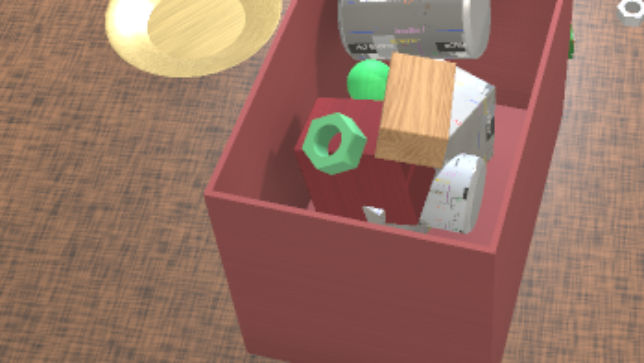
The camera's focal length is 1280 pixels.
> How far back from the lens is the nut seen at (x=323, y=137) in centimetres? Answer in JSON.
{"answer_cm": 96.4}
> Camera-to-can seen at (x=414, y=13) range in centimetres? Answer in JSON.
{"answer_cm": 100.3}
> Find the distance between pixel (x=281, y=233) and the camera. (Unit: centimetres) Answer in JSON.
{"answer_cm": 88.6}
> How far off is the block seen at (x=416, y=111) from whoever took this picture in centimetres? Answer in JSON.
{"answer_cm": 93.1}
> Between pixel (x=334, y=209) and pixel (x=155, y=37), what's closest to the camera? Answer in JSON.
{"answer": "pixel (x=334, y=209)"}
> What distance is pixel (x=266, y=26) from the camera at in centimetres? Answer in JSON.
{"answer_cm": 124.0}
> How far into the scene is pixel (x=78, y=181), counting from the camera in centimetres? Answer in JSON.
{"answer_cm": 117.0}
